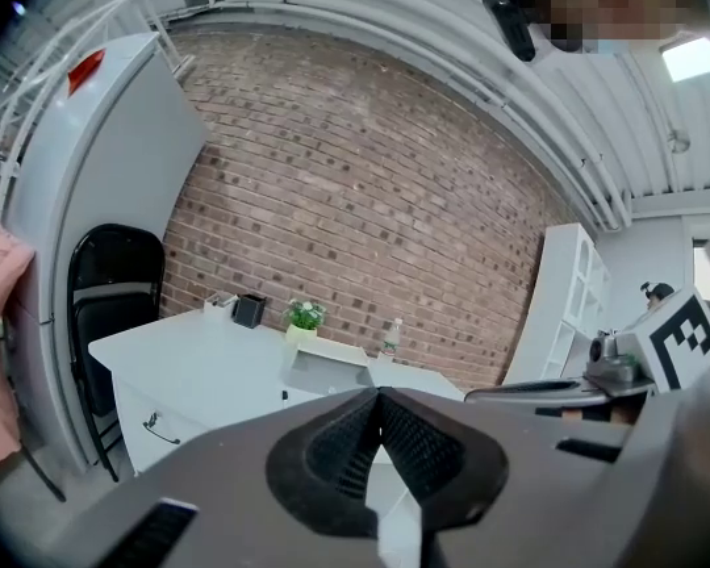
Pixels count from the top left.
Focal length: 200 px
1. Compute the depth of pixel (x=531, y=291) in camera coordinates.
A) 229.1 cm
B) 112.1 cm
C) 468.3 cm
B
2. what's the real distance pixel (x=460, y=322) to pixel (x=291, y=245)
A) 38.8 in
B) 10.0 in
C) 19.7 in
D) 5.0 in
A
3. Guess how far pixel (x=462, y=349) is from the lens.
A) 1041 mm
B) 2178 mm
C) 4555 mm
A
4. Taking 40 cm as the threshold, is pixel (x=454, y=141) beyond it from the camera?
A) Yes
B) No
A
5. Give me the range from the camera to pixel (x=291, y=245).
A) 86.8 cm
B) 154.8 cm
A
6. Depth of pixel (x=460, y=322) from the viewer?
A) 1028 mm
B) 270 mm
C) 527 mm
A
